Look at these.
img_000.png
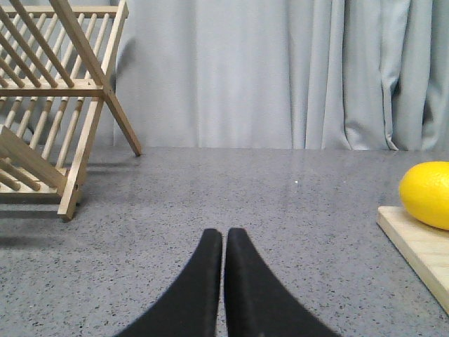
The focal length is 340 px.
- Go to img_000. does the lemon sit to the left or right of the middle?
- Right
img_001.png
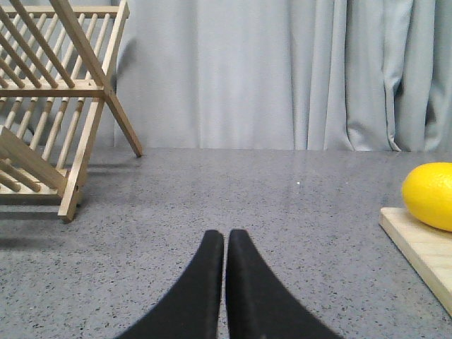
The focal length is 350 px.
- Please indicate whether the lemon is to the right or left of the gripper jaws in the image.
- Right
